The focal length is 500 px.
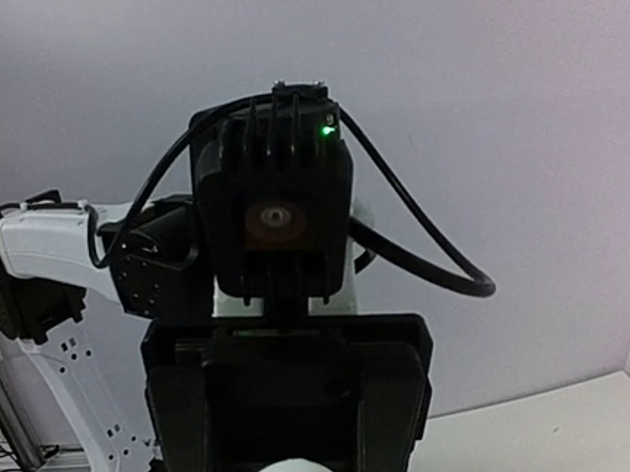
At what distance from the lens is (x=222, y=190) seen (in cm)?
12.2

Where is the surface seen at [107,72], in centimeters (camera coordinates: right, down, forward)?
(-24.7, -19.9, 54.5)

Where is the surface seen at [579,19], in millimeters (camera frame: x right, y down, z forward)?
(359, -296, 575)

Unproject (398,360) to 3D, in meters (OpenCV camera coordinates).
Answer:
(0.027, 0.040, 0.156)

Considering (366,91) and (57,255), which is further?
(366,91)

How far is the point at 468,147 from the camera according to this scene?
62.1cm

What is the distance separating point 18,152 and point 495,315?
2.300ft

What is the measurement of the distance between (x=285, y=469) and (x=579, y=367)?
2.801ft

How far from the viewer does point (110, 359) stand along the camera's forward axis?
2.172 ft

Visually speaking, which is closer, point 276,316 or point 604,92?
point 276,316

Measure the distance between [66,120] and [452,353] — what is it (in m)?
0.626

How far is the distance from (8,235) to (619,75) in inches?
30.21

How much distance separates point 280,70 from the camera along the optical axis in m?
0.568

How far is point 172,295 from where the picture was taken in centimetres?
25.7

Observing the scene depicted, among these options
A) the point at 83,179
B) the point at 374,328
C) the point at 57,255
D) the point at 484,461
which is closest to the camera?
the point at 374,328

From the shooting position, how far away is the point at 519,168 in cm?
63.6

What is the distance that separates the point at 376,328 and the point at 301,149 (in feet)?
0.276

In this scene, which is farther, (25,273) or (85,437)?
(85,437)

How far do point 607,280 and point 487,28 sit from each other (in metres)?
0.437

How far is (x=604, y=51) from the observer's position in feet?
1.940

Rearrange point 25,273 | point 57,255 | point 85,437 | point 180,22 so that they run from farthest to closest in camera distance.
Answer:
point 180,22 → point 85,437 → point 25,273 → point 57,255

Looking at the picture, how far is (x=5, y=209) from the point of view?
1.354ft

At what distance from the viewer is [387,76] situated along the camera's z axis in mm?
582
